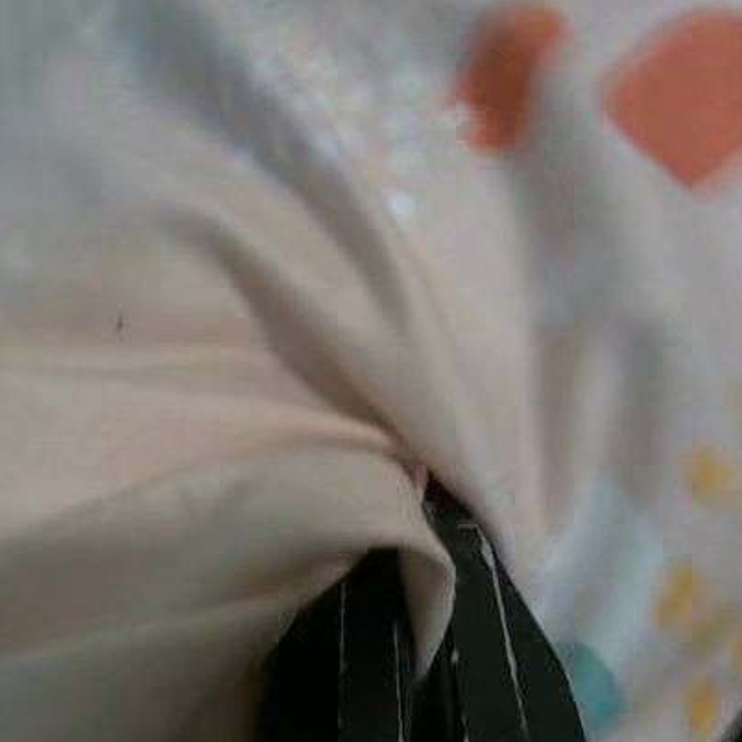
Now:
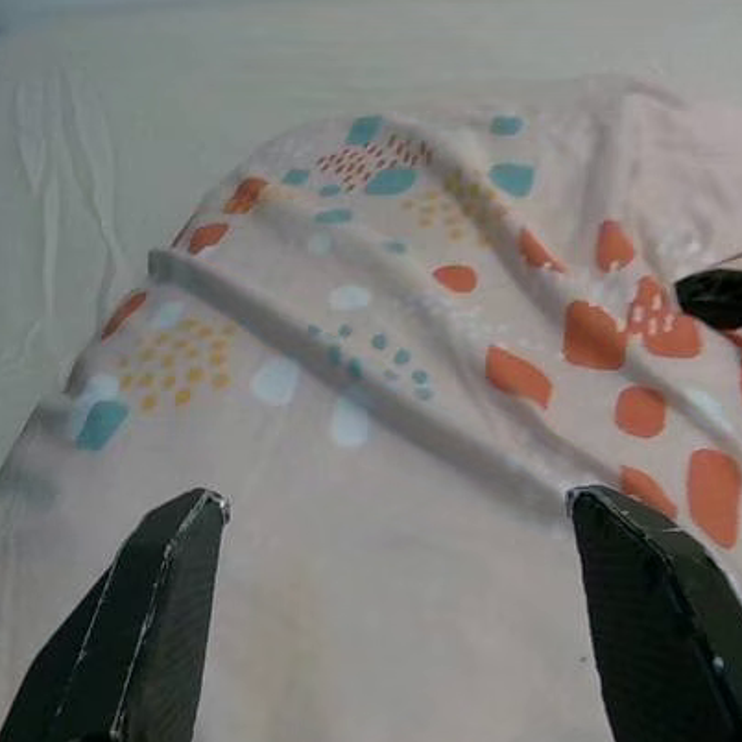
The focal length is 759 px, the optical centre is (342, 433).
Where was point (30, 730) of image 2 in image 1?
on the gripper
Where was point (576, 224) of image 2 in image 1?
out of view
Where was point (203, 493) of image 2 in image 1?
on the gripper
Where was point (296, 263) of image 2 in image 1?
out of view
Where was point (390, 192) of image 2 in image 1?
out of view
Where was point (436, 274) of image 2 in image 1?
out of view
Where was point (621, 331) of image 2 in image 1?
out of view
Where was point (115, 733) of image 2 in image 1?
on the gripper
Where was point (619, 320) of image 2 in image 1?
out of view
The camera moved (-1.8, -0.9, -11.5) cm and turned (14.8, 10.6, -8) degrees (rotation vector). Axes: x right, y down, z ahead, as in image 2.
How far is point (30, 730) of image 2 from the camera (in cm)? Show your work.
Same point in image 1: it moves with the camera, so can't triangulate
Estimated depth ≈ 6.8 cm
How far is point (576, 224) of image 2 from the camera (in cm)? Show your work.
Same point in image 1: out of view, so can't triangulate
Estimated depth ≈ 37.8 cm
